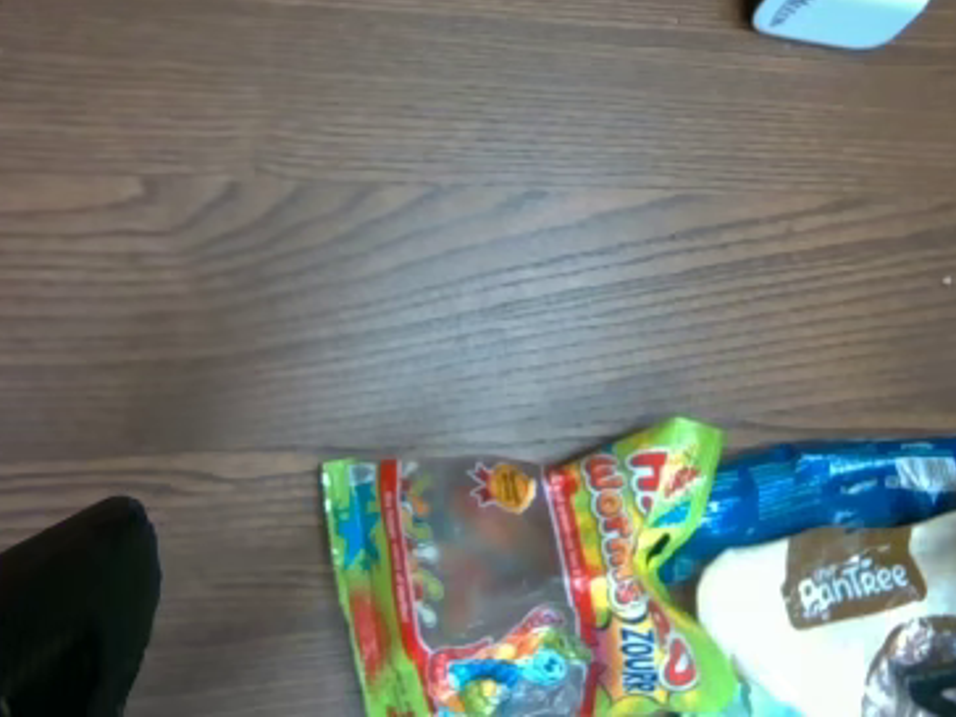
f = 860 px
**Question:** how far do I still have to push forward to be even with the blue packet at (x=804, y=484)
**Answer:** The approach-axis offset between the TCP and the blue packet at (x=804, y=484) is 25.4 cm.

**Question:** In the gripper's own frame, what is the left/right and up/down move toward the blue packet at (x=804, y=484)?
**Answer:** Aligning the claw with the blue packet at (x=804, y=484) in the end effector's frame takes 10.4 cm right and 21.6 cm down.

